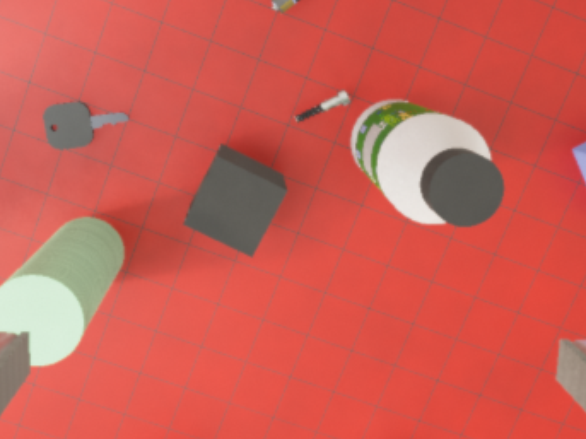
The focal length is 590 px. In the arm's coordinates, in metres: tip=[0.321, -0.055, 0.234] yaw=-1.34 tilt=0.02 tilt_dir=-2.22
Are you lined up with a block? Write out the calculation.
Block: pixel (236, 200)
Going straight down, the gripper lands at: (263, 148)
Offset right in the picture ≈ -0.015 m
Offset up in the picture ≈ -0.021 m
Picture right, in the arm's axes = (cos(yaw), sin(yaw)) = (cos(-1.34), sin(-1.34)) = (0.229, -0.973)
Picture up, in the arm's axes = (-sin(yaw), cos(yaw)) = (0.973, 0.229)
Move = offset right · picture right + offset up · picture up = -0.015 · (0.229, -0.973) + (-0.021) · (0.973, 0.229) = (-0.024, 0.010) m
Target = tip + move = (0.321, -0.055) + (-0.024, 0.010) = (0.297, -0.045) m
Length of the move = √((-0.024)² + 0.010²) = 0.026 m
Lined up (within 0.02 m)? 0.026 ≥ 0.02, so no
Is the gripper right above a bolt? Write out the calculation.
Bolt: pixel (325, 106)
Going straight down, the gripper lands at: (263, 148)
Offset right in the picture ≈ 0.034 m
Offset up in the picture ≈ 0.027 m
Picture right, in the arm's axes = (cos(yaw), sin(yaw)) = (cos(-1.34), sin(-1.34)) = (0.229, -0.973)
Picture up, in the arm's axes = (-sin(yaw), cos(yaw)) = (0.973, 0.229)
Move = offset right · picture right + offset up · picture up = 0.034 · (0.229, -0.973) + 0.027 · (0.973, 0.229) = (0.034, -0.027) m
Target = tip + move = (0.321, -0.055) + (0.034, -0.027) = (0.355, -0.082) m
Length of the move = √(0.034² + (-0.027)²) = 0.043 m
Lined up (within 0.02 m)? 0.043 ≥ 0.02, so no
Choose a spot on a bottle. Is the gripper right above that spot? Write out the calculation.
Bottle: pixel (427, 164)
Going straight down, the gripper lands at: (263, 148)
Offset right in the picture ≈ 0.064 m
Offset up in the picture ≈ 0.014 m (measured parallel to the ground, though from here the point appears below the landing spot)
Picture right, in the arm's axes = (cos(yaw), sin(yaw)) = (cos(-1.34), sin(-1.34)) = (0.229, -0.973)
Picture up, in the arm's axes = (-sin(yaw), cos(yaw)) = (0.973, 0.229)
Move = offset right · picture right + offset up · picture up = 0.064 · (0.229, -0.973) + 0.014 · (0.973, 0.229) = (0.028, -0.059) m
Target = tip + move = (0.321, -0.055) + (0.028, -0.059) = (0.349, -0.114) m
Length of the move = √(0.028² + (-0.059)²) = 0.065 m
Lined up (within 0.02 m)? 0.065 ≥ 0.02, so no
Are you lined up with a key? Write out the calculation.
Key: pixel (74, 123)
Going straight down, the gripper lands at: (263, 148)
Offset right in the picture ≈ -0.110 m
Offset up in the picture ≈ 0.013 m
Picture right, in the arm's axes = (cos(yaw), sin(yaw)) = (cos(-1.34), sin(-1.34)) = (0.229, -0.973)
Picture up, in the arm's axes = (-sin(yaw), cos(yaw)) = (0.973, 0.229)
Move = offset right · picture right + offset up · picture up = -0.110 · (0.229, -0.973) + 0.013 · (0.973, 0.229) = (-0.013, 0.110) m
Target = tip + move = (0.321, -0.055) + (-0.013, 0.110) = (0.308, 0.055) m
Length of the move = √((-0.013)² + 0.110²) = 0.111 m
Lined up (within 0.02 m)? 0.111 ≥ 0.02, so no
